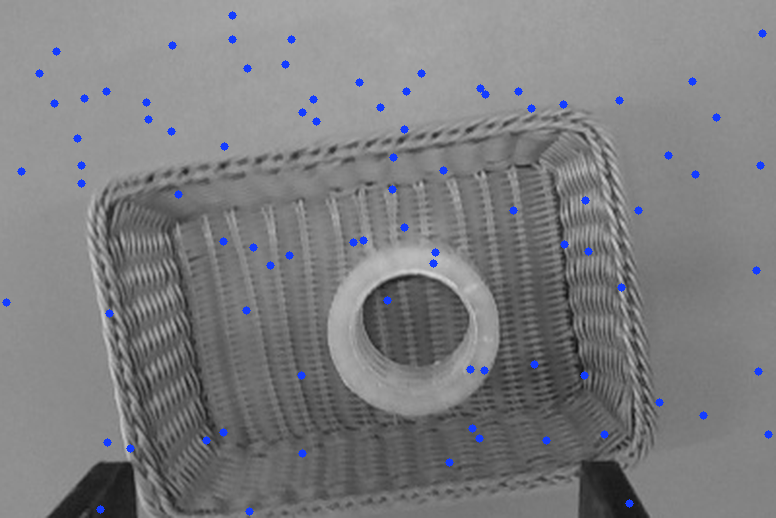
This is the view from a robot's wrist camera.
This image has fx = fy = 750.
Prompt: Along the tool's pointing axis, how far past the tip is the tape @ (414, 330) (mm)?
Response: about 370 mm

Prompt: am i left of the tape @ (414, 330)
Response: yes

